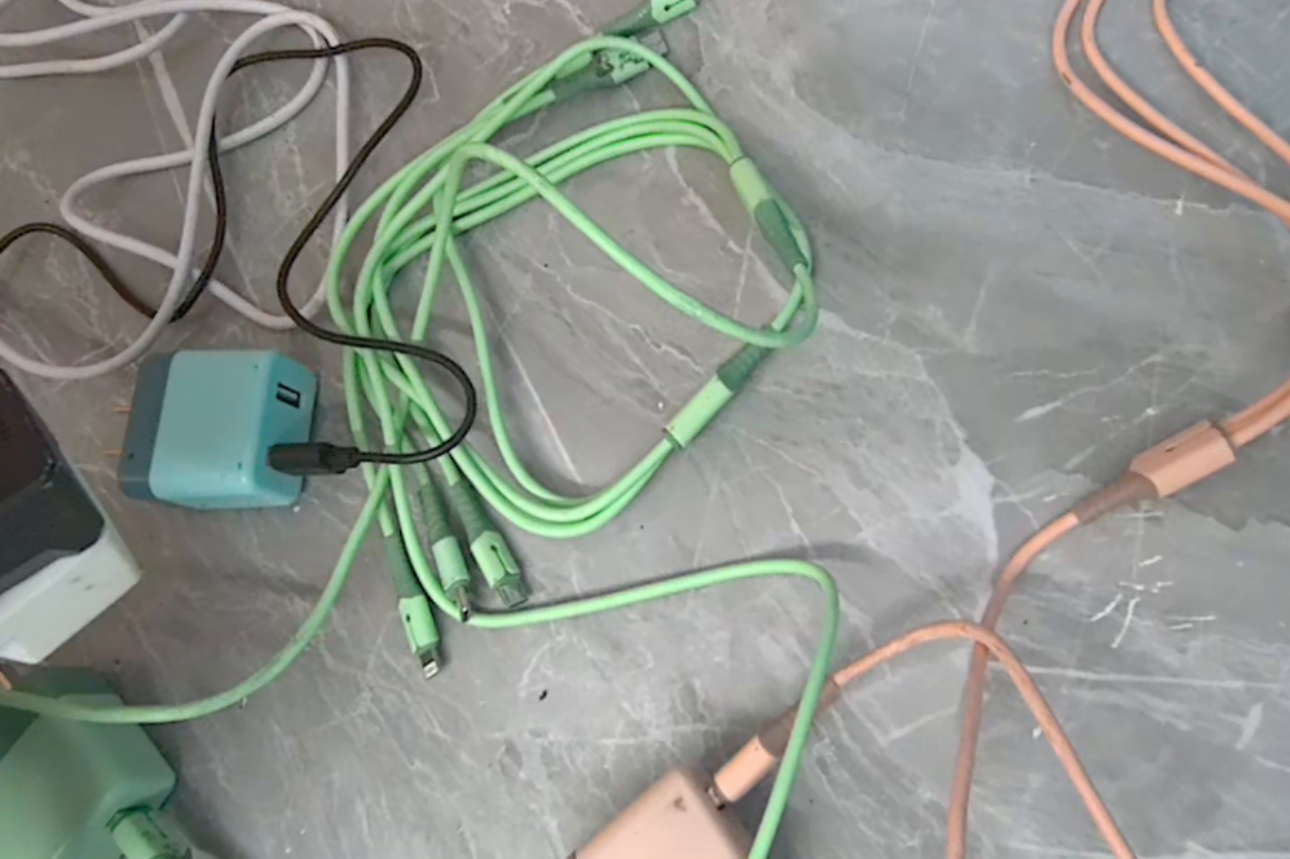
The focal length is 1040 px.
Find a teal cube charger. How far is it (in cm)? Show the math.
Pixel: (226, 403)
Opposite edges: (129, 413), (304, 441)
Size in pixels = √((304 - 129)² + (441 - 413)²) = 177 px
True size ≈ 5.0 cm
Distance from the camera = focal length × true size / size in pixels = 1040 × 5.0 / 177 = 29.4 cm
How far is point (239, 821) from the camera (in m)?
0.289
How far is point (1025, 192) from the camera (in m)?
0.298
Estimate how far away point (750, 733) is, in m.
0.270
